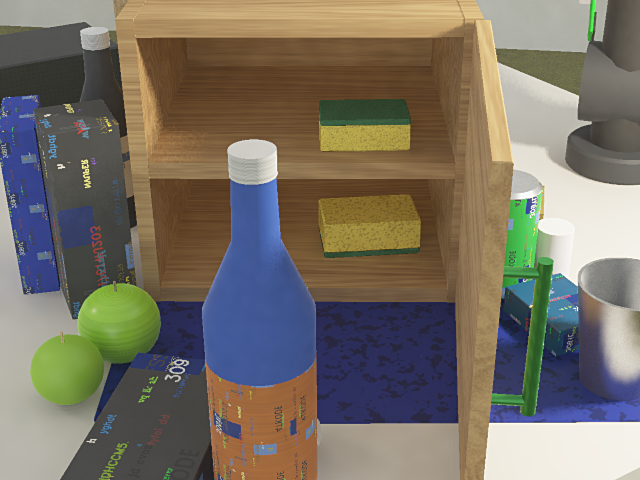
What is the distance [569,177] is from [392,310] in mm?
404

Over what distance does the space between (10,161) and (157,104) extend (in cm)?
15.4

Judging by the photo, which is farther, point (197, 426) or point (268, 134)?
point (268, 134)

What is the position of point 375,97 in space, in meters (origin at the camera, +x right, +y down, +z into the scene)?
(0.062, -0.158, 1.092)

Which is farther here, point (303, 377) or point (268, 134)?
point (268, 134)

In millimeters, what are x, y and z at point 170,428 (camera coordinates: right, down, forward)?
(-113, 142, 742)

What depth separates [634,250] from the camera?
1.10 m

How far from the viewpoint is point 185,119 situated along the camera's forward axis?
3.405 ft

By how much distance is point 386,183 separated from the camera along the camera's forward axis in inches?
48.07

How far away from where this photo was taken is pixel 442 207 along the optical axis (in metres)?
1.05

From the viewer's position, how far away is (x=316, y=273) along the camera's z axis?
1.03 metres

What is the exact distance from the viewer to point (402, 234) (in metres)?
1.05

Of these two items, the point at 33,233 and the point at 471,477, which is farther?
the point at 33,233

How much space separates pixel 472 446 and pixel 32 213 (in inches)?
20.42

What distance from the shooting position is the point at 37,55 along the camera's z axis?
232.0cm

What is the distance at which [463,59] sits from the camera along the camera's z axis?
2.904 feet

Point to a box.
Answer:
(85, 198)

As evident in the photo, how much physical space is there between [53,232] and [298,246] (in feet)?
0.86
